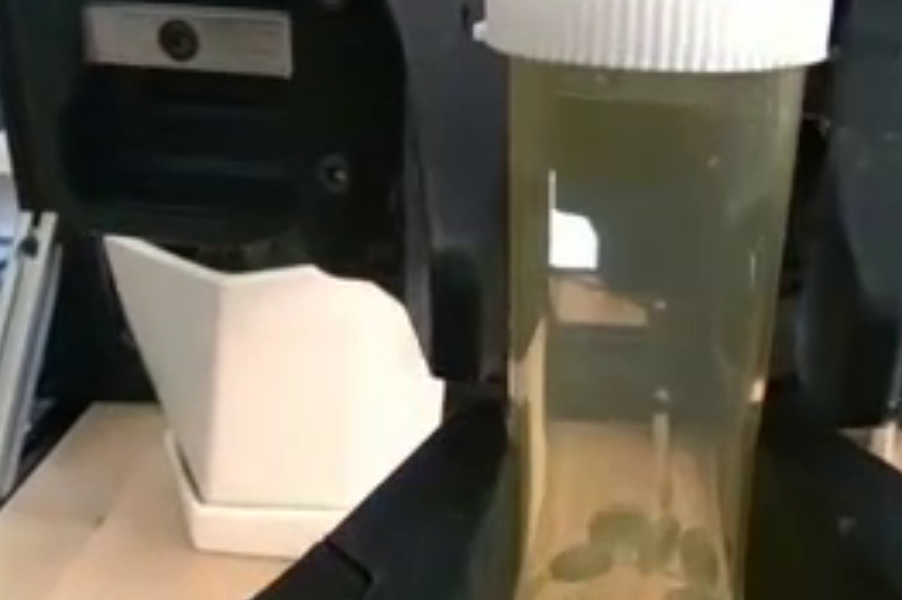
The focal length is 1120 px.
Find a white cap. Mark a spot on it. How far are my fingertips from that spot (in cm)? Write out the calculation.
Where the fingertips would meet: pixel (629, 440), depth ≈ 10.9 cm
White cap: pixel (680, 12), depth ≈ 7.8 cm
Forward = object depth − fingertip depth = 7.8 − 10.9 = -3.1 cm
Right of the fingertips ≈ 0.1 cm
Down from the fingertips ≈ -3.5 cm
Distance = √(forward² + right² + down²) = √((-3.1)² + 0.1² + (-3.5)²) = 4.7 cm
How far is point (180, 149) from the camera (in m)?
0.16
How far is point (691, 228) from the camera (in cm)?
8.5
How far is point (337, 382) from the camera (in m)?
0.44
